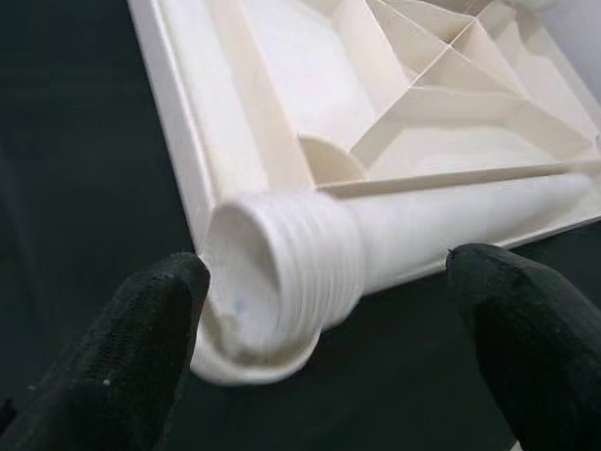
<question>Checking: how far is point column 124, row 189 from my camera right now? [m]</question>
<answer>Approx. 0.186 meters</answer>
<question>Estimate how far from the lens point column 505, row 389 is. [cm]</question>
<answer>Approx. 7.4 centimeters</answer>
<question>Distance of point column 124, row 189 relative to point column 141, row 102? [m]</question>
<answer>Approx. 0.052 meters</answer>
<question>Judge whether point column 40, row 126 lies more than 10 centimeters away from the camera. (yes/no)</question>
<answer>Yes</answer>
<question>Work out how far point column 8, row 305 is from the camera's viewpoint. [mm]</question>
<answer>Approx. 150 millimeters</answer>
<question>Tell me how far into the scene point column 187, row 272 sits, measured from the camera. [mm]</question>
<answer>Approx. 87 millimeters</answer>
